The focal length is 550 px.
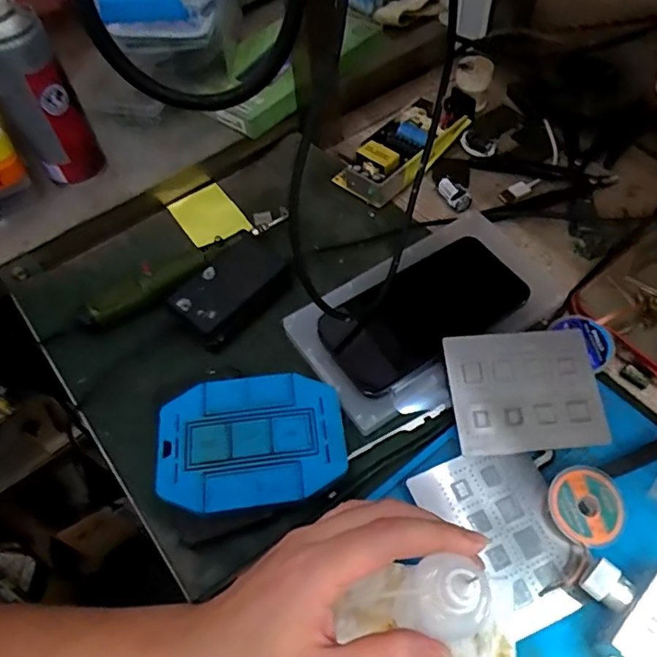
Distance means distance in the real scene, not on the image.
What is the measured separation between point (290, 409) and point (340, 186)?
0.726ft

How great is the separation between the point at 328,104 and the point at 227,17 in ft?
0.412

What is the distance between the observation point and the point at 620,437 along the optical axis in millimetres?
352

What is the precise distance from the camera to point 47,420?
0.633 metres

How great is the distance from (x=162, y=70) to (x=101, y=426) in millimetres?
302

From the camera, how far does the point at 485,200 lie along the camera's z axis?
1.560 ft

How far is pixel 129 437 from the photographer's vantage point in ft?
1.210

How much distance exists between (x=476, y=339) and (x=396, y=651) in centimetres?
20.3

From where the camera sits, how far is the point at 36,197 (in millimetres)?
448

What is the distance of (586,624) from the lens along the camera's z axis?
0.295 metres

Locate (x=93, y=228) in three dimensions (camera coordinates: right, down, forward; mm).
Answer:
(-195, -83, 455)

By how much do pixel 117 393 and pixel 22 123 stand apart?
222mm

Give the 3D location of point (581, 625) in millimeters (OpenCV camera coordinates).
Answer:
(136, 160, 295)

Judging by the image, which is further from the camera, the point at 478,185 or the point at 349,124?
the point at 349,124

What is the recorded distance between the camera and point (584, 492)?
324 mm

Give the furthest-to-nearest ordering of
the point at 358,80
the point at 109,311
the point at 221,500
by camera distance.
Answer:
1. the point at 358,80
2. the point at 109,311
3. the point at 221,500

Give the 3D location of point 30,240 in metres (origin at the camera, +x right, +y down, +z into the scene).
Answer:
(-0.243, -0.072, 0.447)

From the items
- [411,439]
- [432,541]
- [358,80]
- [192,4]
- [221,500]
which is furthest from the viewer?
[358,80]

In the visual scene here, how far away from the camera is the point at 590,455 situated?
0.348 meters

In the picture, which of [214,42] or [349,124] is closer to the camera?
[214,42]

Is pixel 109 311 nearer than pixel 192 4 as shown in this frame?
Yes

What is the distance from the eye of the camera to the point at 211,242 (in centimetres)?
44.1

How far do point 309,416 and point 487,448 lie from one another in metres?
0.115
